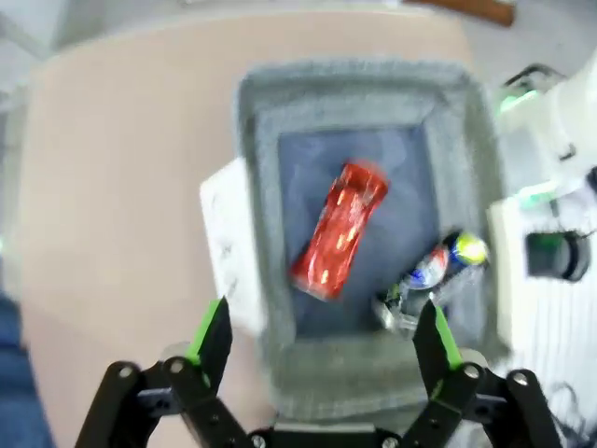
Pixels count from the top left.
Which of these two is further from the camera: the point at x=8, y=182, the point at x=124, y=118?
The point at x=8, y=182, it's more distant.
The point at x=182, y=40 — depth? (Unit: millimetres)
The point at x=182, y=40 sits about 353 millimeters away.
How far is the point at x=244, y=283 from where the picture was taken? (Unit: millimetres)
The point at x=244, y=283 sits about 244 millimeters away.
